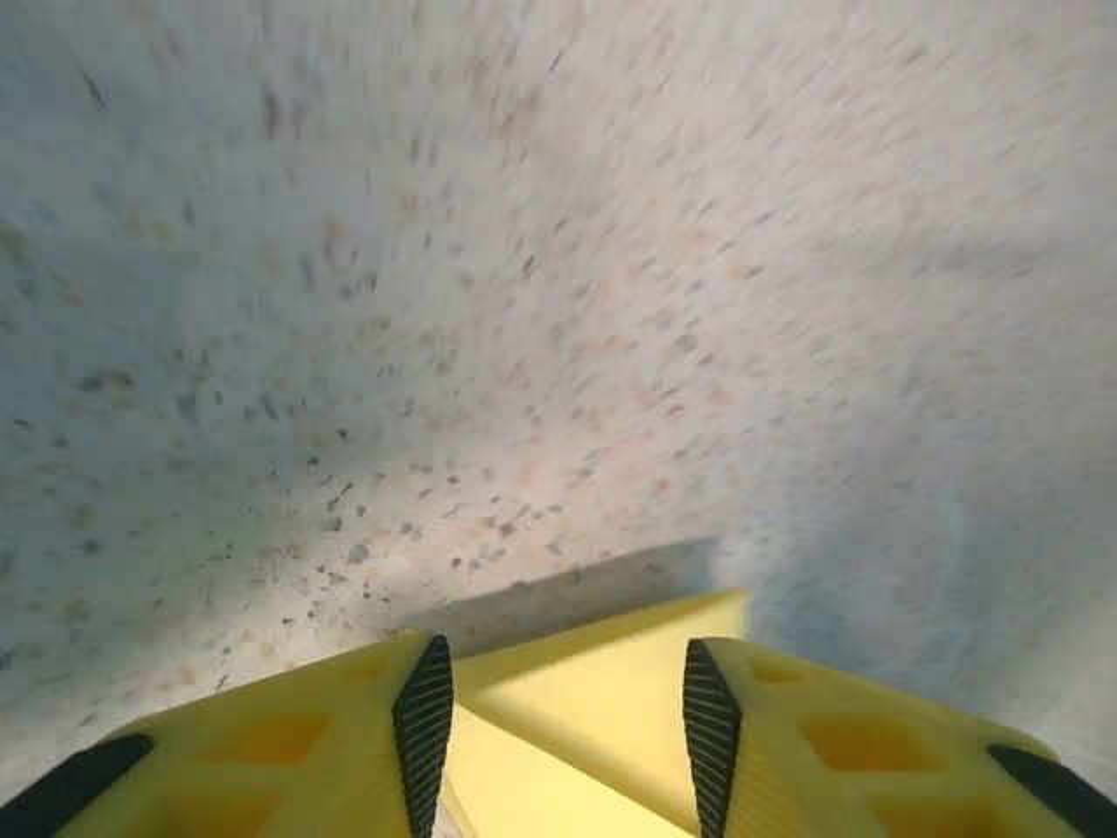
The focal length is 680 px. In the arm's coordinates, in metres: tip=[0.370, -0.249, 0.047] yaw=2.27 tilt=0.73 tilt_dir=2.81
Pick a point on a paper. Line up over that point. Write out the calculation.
Paper: at (585, 709)
Where the gripper would land: (439, 584)
Error right in the image ~ 0.027 m
Error up in the image ~ -0.029 m
Image right, in the arm's axes = (cos(yaw), sin(yaw)) = (cos(2.27), sin(2.27)) = (-0.644, 0.765)
Image up, in the arm's axes = (-sin(yaw), cos(yaw)) = (-0.765, -0.644)
Move = error right * image right + error up * image up = 0.027 * (-0.644, 0.765) + (-0.029) * (-0.765, -0.644) = (0.005, 0.039) m
New position = tip + move = (0.370, -0.249) + (0.005, 0.039) = (0.375, -0.210) m
Length of the move = sqrt(0.005**2 + 0.039**2) = 0.039 m
Lined up before the move (within 0.02 m)? 0.039 >= 0.02, so no
